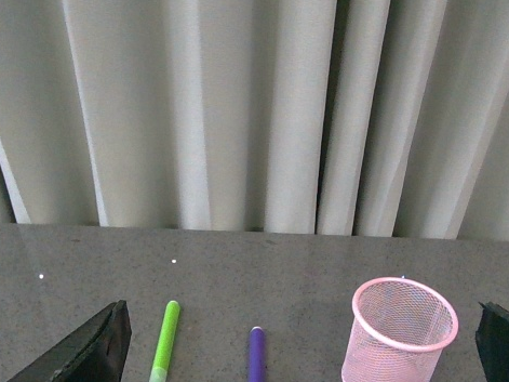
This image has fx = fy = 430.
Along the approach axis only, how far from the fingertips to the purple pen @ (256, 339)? around 264 millimetres
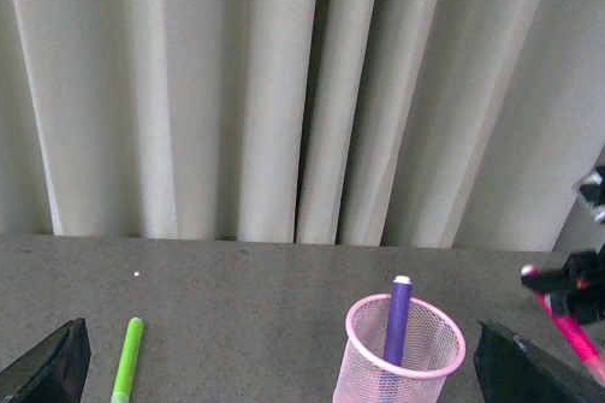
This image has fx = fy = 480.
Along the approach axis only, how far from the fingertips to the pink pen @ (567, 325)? around 219 millimetres
